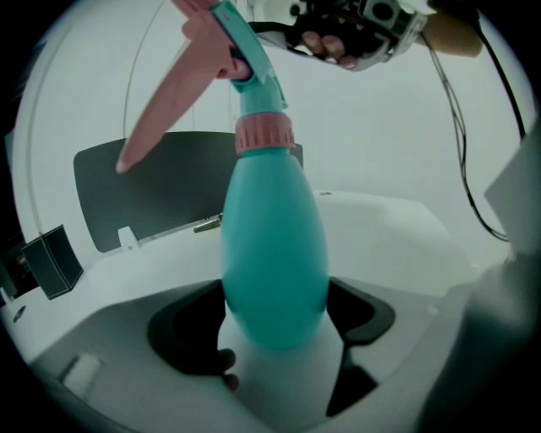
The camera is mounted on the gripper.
For this image, determine the depth of the teal spray bottle located at (275, 254). (in cm) Answer: Close to 6.6 cm.
Ranking pixel (313, 266) and pixel (341, 176) by distance from the camera, which comes out farther? Answer: Farther: pixel (341, 176)
So how far away from us is pixel (291, 228) in this picture? (in cm) Answer: Looks like 6.8 cm.
Measured from the camera, is pixel (346, 171) farther than pixel (316, 308)? Write 1 for yes and 0 for no. Answer: 1
how far apart pixel (291, 228) and the teal spray bottle located at (275, 254)
(in cm) Answer: 1.6 cm
Less than 5 cm from the camera: is that where pixel (278, 189) is? Write 1 for yes and 0 for no. Answer: 0
Estimate the camera's range to pixel (292, 243). (in cm) Answer: Roughly 6.7 cm from the viewpoint.
